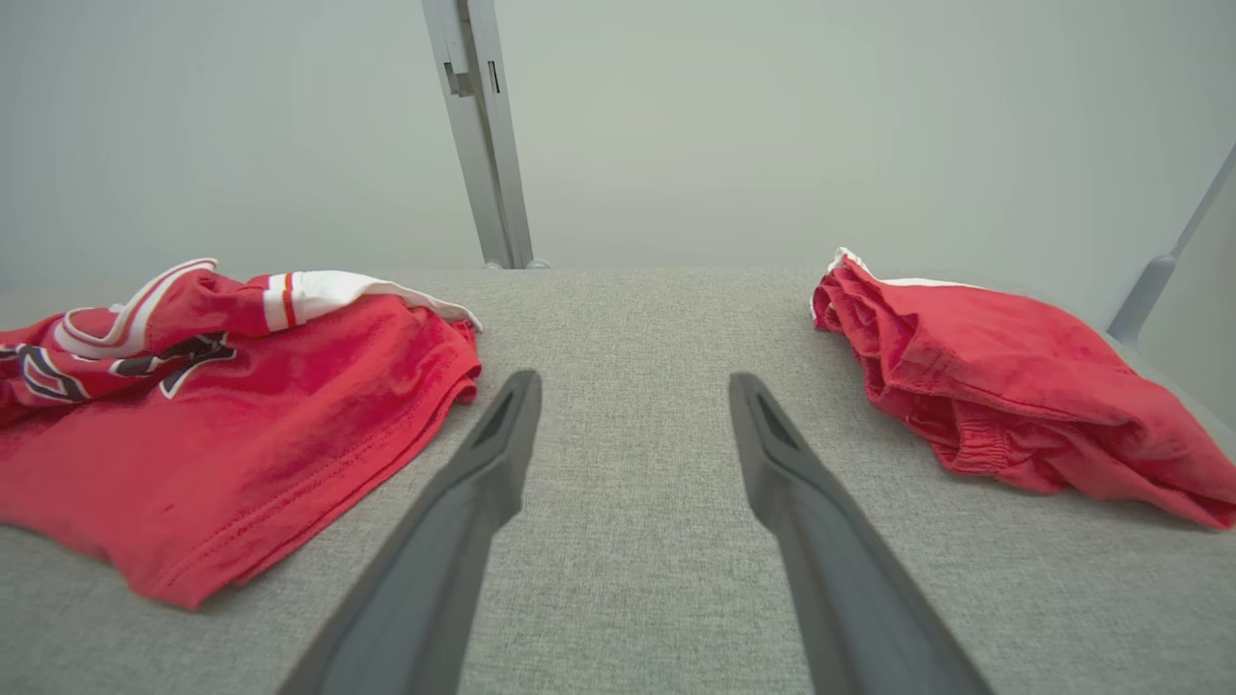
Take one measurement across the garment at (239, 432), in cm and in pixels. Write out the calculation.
Real size ≈ 12.9 cm
Edge pixels: (239, 283), (239, 583)
Size in the image = 583 - 283 = 300 px
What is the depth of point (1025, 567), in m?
0.177
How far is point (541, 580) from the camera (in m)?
0.178
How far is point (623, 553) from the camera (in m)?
0.186
